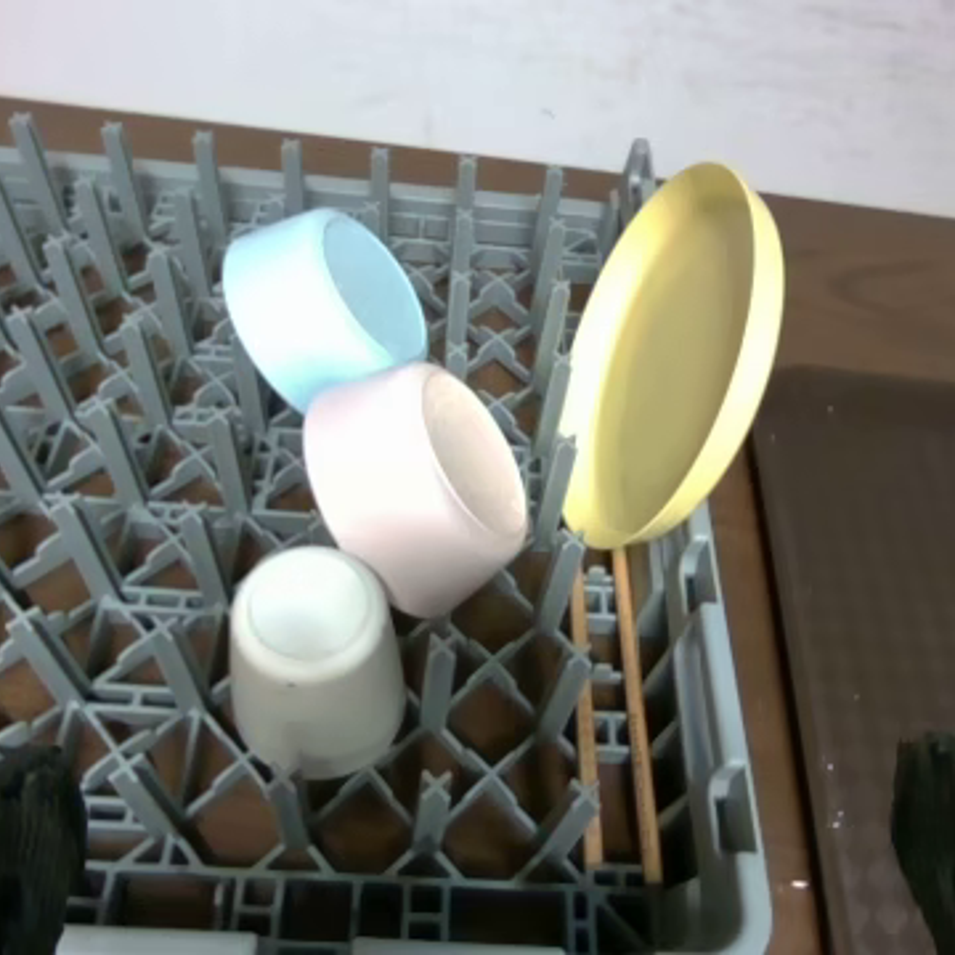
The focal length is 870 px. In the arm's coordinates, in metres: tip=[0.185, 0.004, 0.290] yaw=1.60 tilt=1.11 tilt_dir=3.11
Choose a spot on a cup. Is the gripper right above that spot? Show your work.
Cup: pixel (415, 481)
Where the gripper would land: below the image
Offset right in the image ≈ -0.004 m
Offset up in the image ≈ 0.179 m
Image right, in the arm's axes = (cos(yaw), sin(yaw)) = (cos(1.60), sin(1.60)) = (-0.029, 1.000)
Image up, in the arm's axes = (-sin(yaw), cos(yaw)) = (-1.000, -0.029)
Move = offset right * image right + offset up * image up = -0.004 * (-0.029, 1.000) + 0.179 * (-1.000, -0.029) = (-0.179, -0.009) m
Goal = tip + move = (0.185, 0.004) + (-0.179, -0.009) = (0.006, -0.005) m
Length of the move = sqrt((-0.179)^2 + (-0.009)^2) = 0.179 m
Lined up (within 0.02 m)? 0.179 >= 0.02, so no
